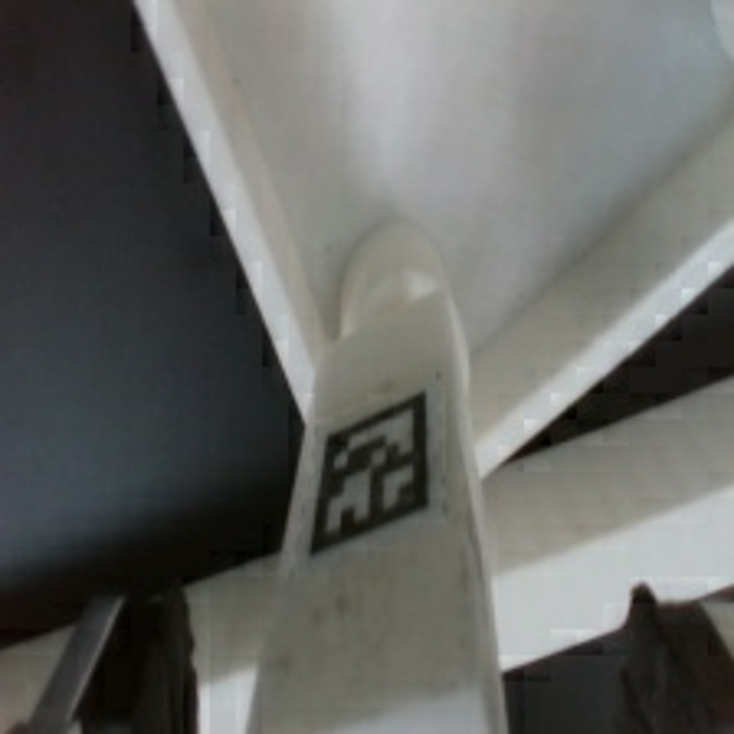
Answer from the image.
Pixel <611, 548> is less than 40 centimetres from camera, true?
Yes
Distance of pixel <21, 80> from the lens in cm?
14 centimetres
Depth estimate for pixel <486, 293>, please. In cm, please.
16 centimetres
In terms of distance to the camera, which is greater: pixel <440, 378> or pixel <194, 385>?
Pixel <194, 385>
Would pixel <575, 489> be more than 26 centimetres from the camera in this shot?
No
